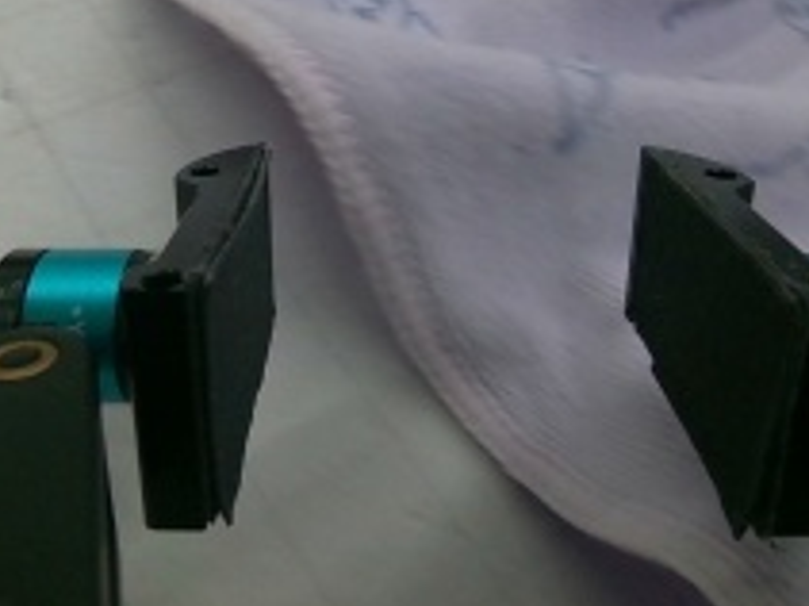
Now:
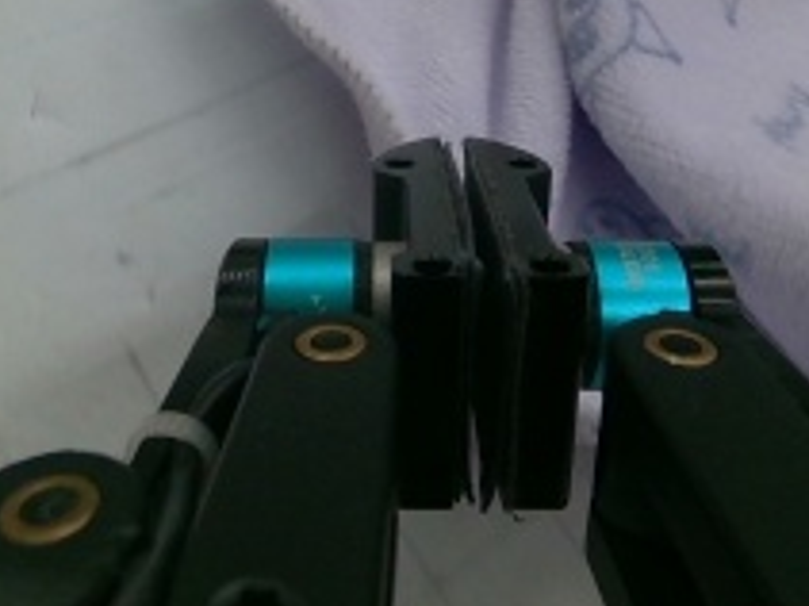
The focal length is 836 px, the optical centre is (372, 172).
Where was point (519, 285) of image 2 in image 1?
on the gripper
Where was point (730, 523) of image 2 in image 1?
on the gripper
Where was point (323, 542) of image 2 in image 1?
on the gripper
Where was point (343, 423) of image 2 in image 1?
on the gripper
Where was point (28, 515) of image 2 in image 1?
on the gripper
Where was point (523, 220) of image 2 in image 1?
on the gripper
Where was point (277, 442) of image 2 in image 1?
on the gripper
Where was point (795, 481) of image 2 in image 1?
on the gripper
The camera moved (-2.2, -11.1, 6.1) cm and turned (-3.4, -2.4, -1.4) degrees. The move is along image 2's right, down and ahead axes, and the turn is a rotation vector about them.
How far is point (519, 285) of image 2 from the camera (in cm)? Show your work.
Match in image 1: it moves with the camera, so can't triangulate
Estimated depth ≈ 7.5 cm
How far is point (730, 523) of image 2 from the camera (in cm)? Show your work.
Match in image 1: it moves with the camera, so can't triangulate
Estimated depth ≈ 5.3 cm
